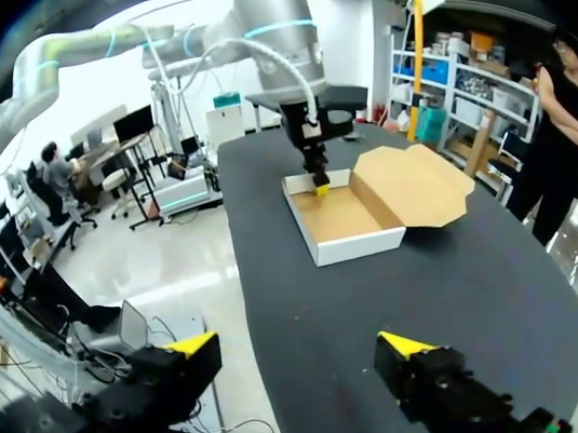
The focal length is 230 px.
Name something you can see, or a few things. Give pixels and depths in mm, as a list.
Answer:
- box (345, 218): 392 mm

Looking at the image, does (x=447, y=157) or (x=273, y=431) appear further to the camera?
(x=447, y=157)

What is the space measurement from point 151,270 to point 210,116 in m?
2.058

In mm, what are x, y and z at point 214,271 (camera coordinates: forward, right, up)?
(1281, -451, -321)

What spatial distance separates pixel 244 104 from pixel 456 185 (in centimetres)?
314.5

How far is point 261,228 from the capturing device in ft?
1.278

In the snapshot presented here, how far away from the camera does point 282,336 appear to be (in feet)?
0.767

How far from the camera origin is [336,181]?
0.465 m

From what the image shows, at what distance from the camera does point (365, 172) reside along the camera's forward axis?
1.420 feet

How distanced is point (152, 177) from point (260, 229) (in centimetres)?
260.2

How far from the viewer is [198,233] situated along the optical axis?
157.8cm

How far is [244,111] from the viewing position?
2.984 meters

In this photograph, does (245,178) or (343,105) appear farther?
(343,105)

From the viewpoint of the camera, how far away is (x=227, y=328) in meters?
0.964

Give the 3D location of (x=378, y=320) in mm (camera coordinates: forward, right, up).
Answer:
(238, 109, -123)

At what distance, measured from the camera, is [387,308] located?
24.9cm

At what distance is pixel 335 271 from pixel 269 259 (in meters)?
0.098

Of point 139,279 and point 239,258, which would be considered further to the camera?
point 139,279
